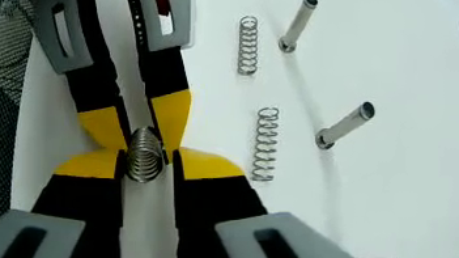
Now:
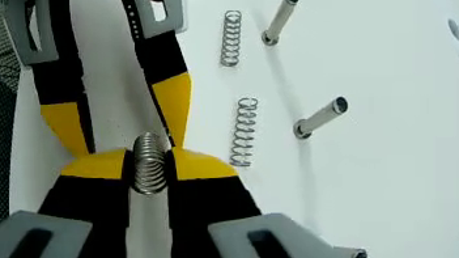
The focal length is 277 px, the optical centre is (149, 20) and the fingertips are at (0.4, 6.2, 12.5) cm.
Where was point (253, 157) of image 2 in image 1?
[275, 171]
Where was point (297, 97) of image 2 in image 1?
[318, 105]
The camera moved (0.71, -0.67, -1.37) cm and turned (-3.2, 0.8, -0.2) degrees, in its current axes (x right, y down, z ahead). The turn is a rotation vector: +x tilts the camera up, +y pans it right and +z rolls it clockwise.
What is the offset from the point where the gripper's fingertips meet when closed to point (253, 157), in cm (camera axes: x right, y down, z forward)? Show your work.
In image 1: (275, 171)
Lens distortion: too large to triangulate
Estimated depth ≈ 17.6 cm
Right of the camera ≈ 7.6 cm
Down from the camera ≈ 10.1 cm
Offset = (right, down, depth) - fingertips = (7.6, 10.1, 17.6) - (0.4, 6.2, 12.5) = (7.2, 3.9, 5.1) cm
Is that point where the fingertips would close? no
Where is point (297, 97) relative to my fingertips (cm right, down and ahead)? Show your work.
In image 1: (318, 105)
Lens distortion: too large to triangulate
Estimated depth ≈ 20.2 cm
Right of the camera ≈ 12.3 cm
Down from the camera ≈ 6.4 cm
Offset = (right, down, depth) - fingertips = (12.3, 6.4, 20.2) - (0.4, 6.2, 12.5) = (11.9, 0.2, 7.7) cm
Is that point where the fingertips would close? no
